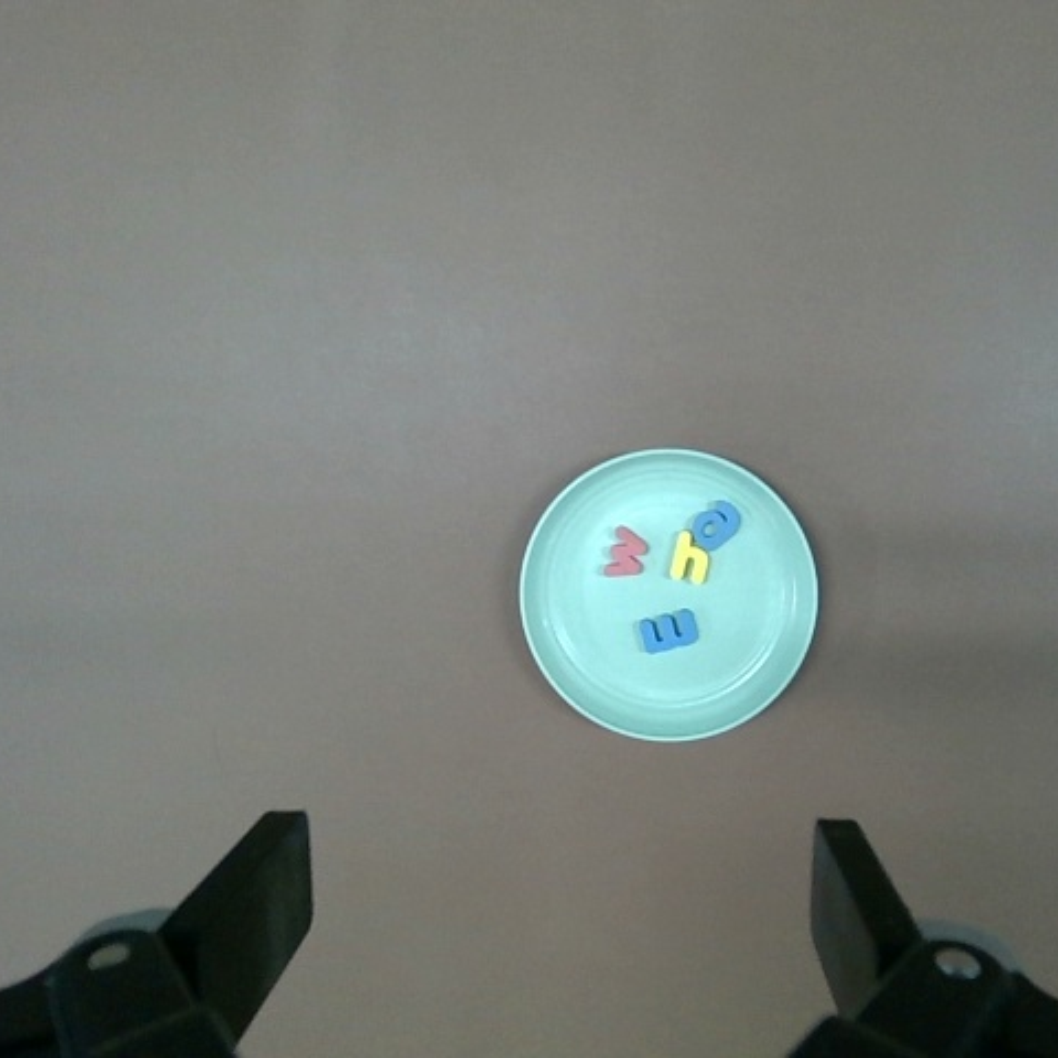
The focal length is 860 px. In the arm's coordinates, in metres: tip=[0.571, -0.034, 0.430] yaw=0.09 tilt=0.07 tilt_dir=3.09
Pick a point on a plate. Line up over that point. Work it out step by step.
Plate: pixel (666, 589)
Spot straight below the gripper: (646, 578)
Offset right in the image ≈ 0.013 m
Offset up in the image ≈ -0.007 m
Image right, in the arm's axes = (cos(yaw), sin(yaw)) = (cos(0.09), sin(0.09)) = (0.996, 0.090)
Image up, in the arm's axes = (-sin(yaw), cos(yaw)) = (-0.090, 0.996)
Move = offset right × image right + offset up × image up = 0.013 × (0.996, 0.090) + (-0.007) × (-0.090, 0.996) = (0.014, -0.006) m
Goal = tip + move = (0.571, -0.034) + (0.014, -0.006) = (0.585, -0.040) m
Distance to move = √(0.014² + (-0.006)²) = 0.015 m
Lined up before moving (within 0.02 m)? 0.015 < 0.02, so yes
